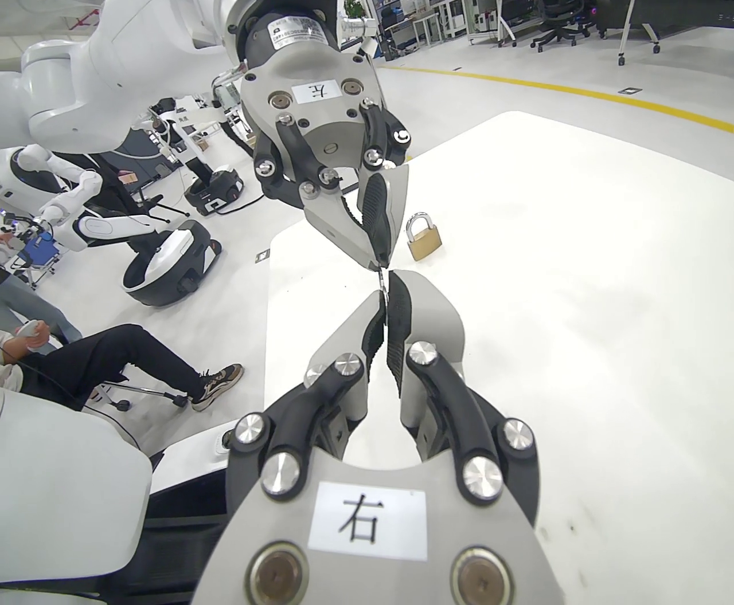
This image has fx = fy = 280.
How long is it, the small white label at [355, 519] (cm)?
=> approximately 2.1 centimetres
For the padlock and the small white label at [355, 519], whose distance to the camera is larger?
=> the padlock
